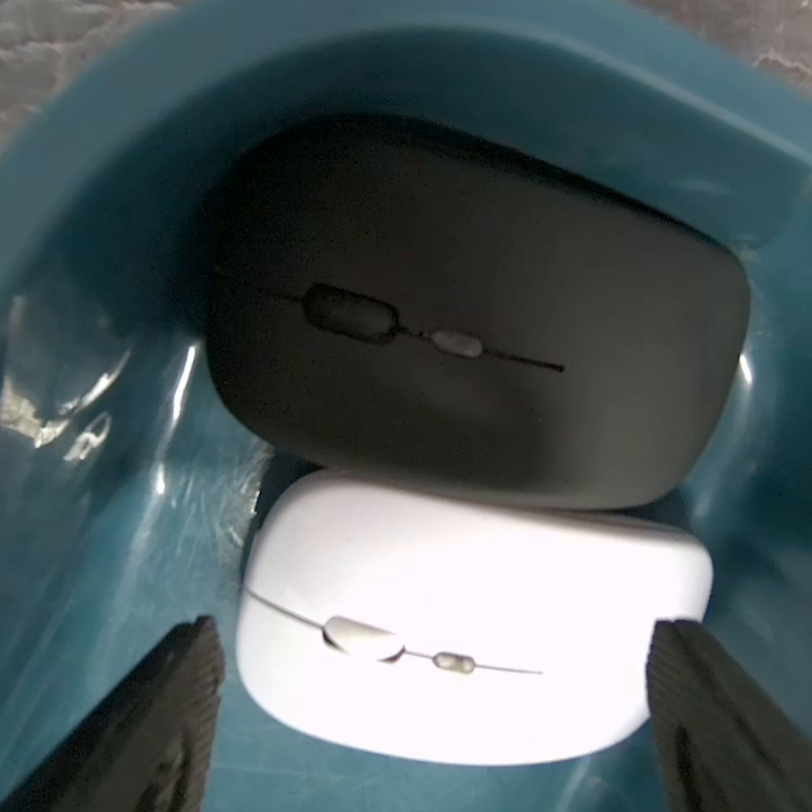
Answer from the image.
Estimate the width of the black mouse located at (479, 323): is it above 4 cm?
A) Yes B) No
A) Yes
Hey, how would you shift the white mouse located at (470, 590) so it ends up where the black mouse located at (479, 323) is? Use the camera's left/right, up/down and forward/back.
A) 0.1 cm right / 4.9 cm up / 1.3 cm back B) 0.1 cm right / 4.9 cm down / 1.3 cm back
A) 0.1 cm right / 4.9 cm up / 1.3 cm back
